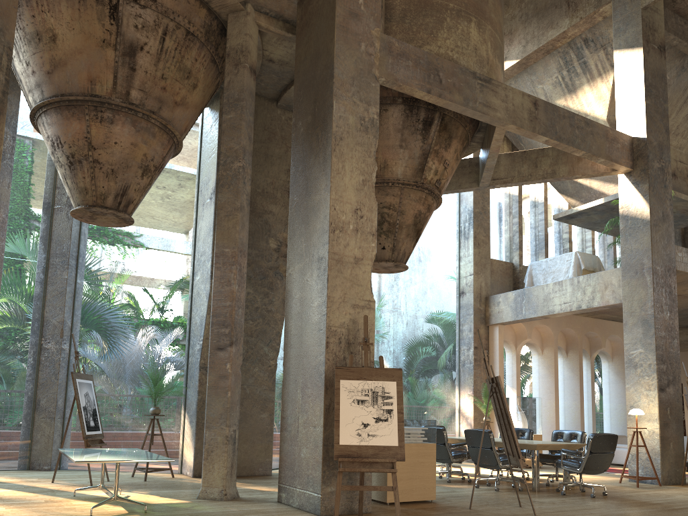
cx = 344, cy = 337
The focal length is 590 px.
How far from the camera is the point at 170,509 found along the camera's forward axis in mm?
6273

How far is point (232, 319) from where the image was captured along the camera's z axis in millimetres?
7302

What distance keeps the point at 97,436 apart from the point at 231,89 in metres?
5.14

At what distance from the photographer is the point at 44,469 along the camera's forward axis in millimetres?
9719

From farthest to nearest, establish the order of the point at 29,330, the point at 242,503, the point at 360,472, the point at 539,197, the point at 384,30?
1. the point at 29,330
2. the point at 539,197
3. the point at 384,30
4. the point at 242,503
5. the point at 360,472

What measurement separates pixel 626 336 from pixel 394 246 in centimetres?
462

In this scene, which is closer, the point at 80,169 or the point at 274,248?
the point at 80,169

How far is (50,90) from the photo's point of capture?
293 inches

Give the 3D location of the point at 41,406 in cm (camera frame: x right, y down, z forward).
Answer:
(-505, 115, 987)

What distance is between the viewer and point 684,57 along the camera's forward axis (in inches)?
518

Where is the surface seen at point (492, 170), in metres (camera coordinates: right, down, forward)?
(2.81, -3.16, 11.13)

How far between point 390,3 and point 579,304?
22.5 feet

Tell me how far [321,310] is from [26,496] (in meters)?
4.13

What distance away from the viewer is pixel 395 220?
998 centimetres

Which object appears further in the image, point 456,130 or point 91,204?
point 456,130

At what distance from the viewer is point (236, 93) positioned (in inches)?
304

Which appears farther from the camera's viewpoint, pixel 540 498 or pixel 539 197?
pixel 539 197

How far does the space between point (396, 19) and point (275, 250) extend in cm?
402

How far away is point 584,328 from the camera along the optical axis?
15919 millimetres

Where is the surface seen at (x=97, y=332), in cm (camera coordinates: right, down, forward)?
(-1613, -37, 3857)

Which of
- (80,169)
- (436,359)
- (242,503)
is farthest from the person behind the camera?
(436,359)

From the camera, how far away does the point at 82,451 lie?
22.6 feet

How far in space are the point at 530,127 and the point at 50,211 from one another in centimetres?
3334
